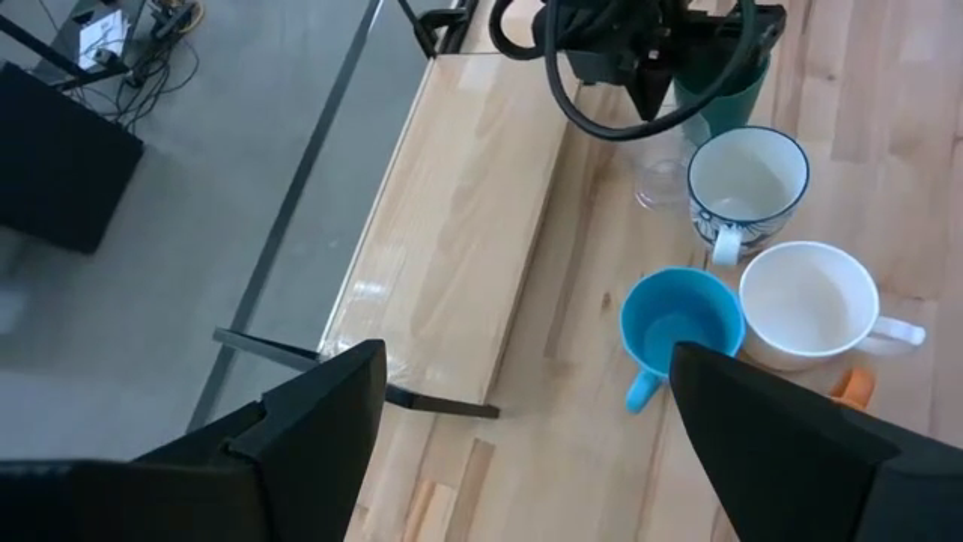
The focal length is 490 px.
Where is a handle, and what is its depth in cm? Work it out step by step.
Position in the image: (647, 383)
Edge pixels: (627, 410), (653, 373)
Size in pixels = sqrt((653 - 627)**2 + (410 - 373)**2) = 45 px
Real size ~ 3.5 cm
Depth = focal length * real size / size in pixels = 490 * 3.5 / 45 = 38.1 cm
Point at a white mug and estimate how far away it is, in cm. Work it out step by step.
Position in the image: (807, 286)
Edge pixels: (819, 243), (836, 352)
Size in pixels = sqrt((836 - 819)**2 + (352 - 243)**2) = 110 px
Real size ~ 7.9 cm
Depth = focal length * real size / size in pixels = 490 * 7.9 / 110 = 35.2 cm
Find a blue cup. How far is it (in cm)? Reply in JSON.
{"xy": [680, 307], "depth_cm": 43.2}
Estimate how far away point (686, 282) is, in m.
0.385
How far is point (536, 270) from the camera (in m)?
0.521
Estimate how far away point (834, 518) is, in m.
0.063
